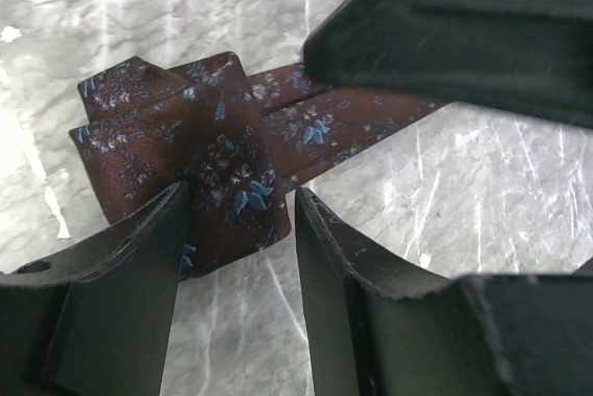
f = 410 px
distance camera the fabric at pixel (243, 138) Answer: Estimated at 15.7 cm.
Is the arm lined up on the fabric at pixel (243, 138), give or take 2 cm? Answer: yes
